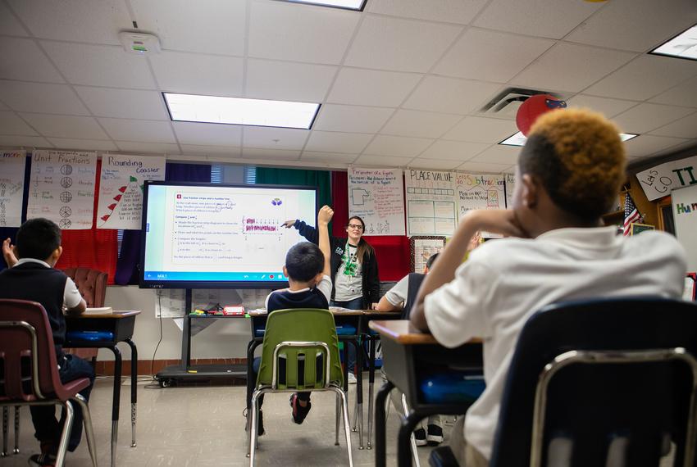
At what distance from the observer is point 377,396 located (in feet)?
3.96

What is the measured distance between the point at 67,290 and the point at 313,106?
92.9 inches

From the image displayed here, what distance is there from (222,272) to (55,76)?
207cm

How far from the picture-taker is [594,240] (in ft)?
2.42

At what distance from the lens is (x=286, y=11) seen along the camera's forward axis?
7.72ft

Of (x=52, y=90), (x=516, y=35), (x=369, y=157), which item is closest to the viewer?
(x=516, y=35)

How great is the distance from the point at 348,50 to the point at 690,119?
3.16 metres

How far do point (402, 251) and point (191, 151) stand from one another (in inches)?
102

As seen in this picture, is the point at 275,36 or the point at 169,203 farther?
the point at 169,203

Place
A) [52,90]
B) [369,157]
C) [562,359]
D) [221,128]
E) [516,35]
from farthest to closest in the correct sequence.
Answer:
1. [369,157]
2. [221,128]
3. [52,90]
4. [516,35]
5. [562,359]

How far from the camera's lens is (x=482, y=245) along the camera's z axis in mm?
775

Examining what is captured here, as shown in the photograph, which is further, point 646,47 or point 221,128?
point 221,128

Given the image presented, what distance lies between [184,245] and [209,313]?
70cm

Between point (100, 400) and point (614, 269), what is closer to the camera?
point (614, 269)

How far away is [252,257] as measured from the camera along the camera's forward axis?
4293 millimetres

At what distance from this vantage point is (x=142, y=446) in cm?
237

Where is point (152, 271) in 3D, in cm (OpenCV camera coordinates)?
(-187, 36, 413)

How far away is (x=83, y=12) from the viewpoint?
92.0 inches

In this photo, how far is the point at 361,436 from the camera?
2.38 meters

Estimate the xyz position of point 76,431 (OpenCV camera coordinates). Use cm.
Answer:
(-127, 93, 204)

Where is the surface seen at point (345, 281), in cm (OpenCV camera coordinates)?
(-3, 46, 421)

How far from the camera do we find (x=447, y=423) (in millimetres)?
2832

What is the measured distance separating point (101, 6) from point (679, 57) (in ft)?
11.4
